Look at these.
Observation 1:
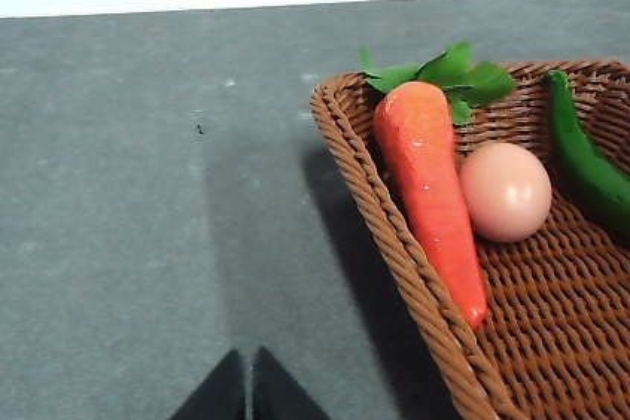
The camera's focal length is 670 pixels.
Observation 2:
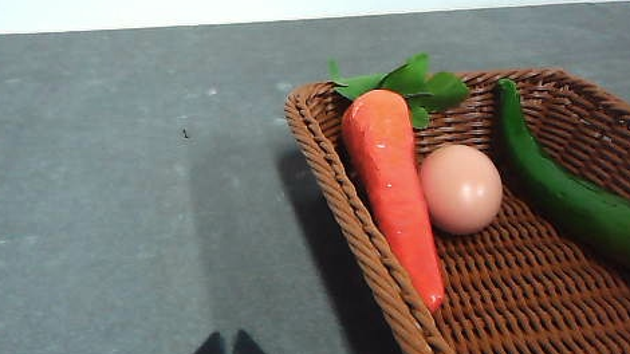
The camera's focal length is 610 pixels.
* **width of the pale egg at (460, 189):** 4.2 cm.
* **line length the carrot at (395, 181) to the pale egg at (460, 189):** 3.4 cm.
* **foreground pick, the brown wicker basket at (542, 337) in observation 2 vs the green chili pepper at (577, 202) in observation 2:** The brown wicker basket.
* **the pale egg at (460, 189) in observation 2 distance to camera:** 31.7 cm.
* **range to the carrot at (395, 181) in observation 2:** 31.8 cm.
